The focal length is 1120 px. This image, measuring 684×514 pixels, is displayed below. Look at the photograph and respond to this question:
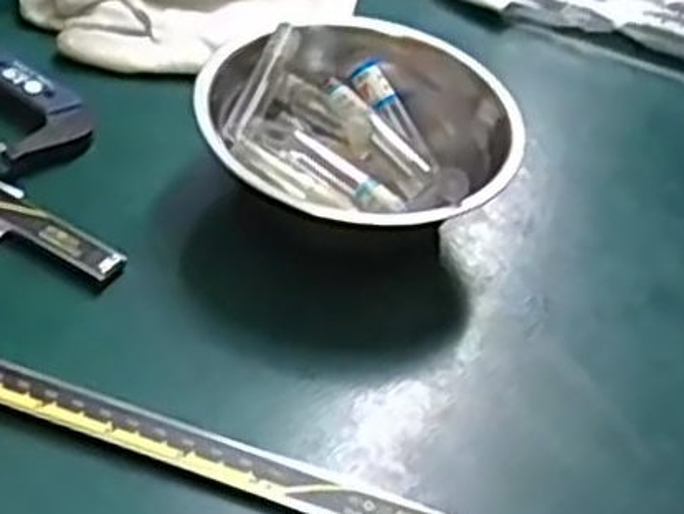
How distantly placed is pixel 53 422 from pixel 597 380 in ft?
0.649

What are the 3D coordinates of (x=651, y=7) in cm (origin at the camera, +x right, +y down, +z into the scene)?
(17.1, -13.8, 62.8)

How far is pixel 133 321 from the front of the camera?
41.9cm

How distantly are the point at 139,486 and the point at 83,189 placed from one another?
0.159 m

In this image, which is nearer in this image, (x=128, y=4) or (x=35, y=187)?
(x=35, y=187)

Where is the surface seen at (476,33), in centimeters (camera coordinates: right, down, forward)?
(7.1, -11.9, 59.9)

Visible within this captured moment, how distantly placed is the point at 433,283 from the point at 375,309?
1.30 inches

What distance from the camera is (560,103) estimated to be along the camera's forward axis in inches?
22.45

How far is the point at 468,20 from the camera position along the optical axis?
600 mm

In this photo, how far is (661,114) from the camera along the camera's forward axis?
572 millimetres

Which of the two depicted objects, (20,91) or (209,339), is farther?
(20,91)

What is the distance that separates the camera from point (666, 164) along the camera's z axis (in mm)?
538

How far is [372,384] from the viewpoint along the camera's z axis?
1.346 feet

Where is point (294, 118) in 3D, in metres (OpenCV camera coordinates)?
(-0.020, -0.058, 0.468)

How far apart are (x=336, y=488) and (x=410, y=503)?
25 mm

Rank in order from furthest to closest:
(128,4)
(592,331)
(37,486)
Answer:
(128,4) > (592,331) > (37,486)

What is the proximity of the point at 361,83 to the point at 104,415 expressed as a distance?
0.644ft

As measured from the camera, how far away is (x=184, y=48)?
52.3cm

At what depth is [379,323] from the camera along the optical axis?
0.426m

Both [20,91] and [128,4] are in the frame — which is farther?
[128,4]

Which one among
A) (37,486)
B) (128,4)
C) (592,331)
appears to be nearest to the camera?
(37,486)

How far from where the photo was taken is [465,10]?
603mm

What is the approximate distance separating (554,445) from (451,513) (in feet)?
0.167
